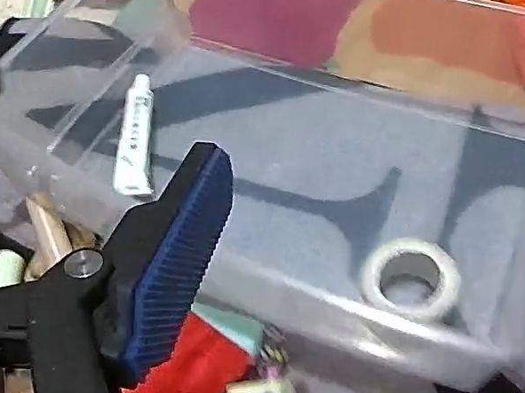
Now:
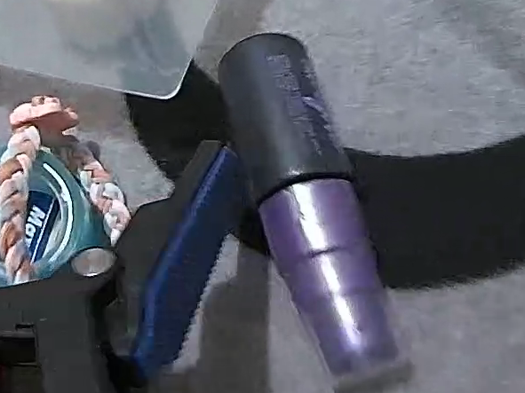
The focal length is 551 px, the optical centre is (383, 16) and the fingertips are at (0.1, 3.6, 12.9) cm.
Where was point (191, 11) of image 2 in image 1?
[479, 307]
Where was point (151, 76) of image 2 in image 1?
[458, 373]
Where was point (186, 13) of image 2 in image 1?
[475, 309]
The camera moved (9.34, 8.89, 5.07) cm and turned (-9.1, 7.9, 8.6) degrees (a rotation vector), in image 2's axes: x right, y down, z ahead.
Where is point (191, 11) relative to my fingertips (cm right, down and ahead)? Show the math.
Match in image 1: (479, 307)
Lens distortion: too large to triangulate
Depth ~ 16.2 cm
Right of the camera ~ -5.9 cm
Down from the camera ~ -0.2 cm
Offset = (right, down, depth) - fingertips = (-5.9, -0.2, 16.2) - (0.1, 3.6, 12.9) = (-6.0, -3.8, 3.3) cm
Between the fingers? no
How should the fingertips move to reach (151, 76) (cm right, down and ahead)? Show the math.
Match in image 1: (458, 373)
Lens distortion: too large to triangulate
Depth ~ 15.3 cm
Right of the camera ~ -6.9 cm
Down from the camera ~ 1.8 cm
Offset = (right, down, depth) - fingertips = (-6.9, 1.8, 15.3) - (0.1, 3.6, 12.9) = (-7.0, -1.8, 2.4) cm
Between the fingers? no
